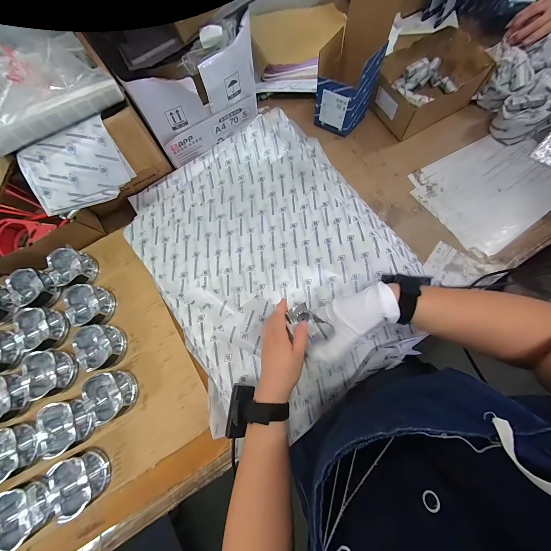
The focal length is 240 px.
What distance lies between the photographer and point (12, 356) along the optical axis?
47.0 cm

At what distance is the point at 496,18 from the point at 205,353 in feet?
3.554

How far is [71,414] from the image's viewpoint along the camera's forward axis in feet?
1.371

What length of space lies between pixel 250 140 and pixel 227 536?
26.04 inches

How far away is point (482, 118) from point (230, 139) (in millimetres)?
618

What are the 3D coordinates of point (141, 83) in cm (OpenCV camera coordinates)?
(-21.8, -31.1, 39.0)

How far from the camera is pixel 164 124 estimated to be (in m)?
0.462

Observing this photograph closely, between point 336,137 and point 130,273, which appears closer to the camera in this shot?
point 130,273

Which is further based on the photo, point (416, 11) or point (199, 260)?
point (416, 11)

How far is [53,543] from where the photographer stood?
0.412 metres

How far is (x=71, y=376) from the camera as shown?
1.511 feet

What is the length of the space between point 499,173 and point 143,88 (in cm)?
74.2

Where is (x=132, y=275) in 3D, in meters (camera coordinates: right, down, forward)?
(-0.315, 0.001, 0.531)

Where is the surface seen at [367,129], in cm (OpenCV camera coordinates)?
(22.9, -36.5, 60.1)

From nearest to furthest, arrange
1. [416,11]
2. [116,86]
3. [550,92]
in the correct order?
[116,86], [550,92], [416,11]

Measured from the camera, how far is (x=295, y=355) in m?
0.343

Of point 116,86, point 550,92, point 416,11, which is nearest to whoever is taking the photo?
point 116,86

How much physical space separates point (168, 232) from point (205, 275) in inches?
5.26

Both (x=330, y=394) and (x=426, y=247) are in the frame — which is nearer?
(x=330, y=394)

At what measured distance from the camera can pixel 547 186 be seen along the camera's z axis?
53.6 cm

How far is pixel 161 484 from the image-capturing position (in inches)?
16.60

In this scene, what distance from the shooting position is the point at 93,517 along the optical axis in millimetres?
401

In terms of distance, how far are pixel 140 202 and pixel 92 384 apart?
0.385 meters
